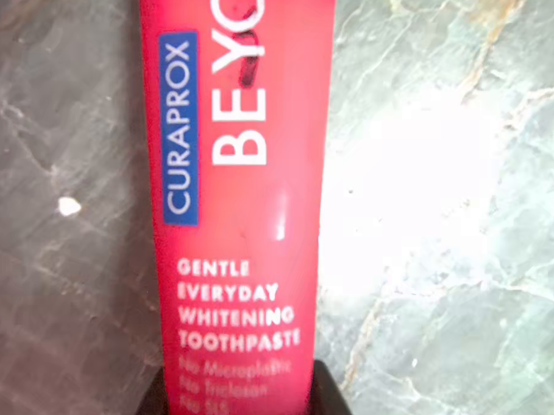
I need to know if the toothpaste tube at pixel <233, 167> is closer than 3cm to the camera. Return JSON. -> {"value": false}
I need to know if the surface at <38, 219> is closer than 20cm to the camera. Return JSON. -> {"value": true}
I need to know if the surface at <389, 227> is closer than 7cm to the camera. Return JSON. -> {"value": false}
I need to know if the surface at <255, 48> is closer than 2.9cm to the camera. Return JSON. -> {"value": false}
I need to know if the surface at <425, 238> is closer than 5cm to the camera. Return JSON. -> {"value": false}
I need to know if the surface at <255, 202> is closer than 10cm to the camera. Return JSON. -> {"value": true}
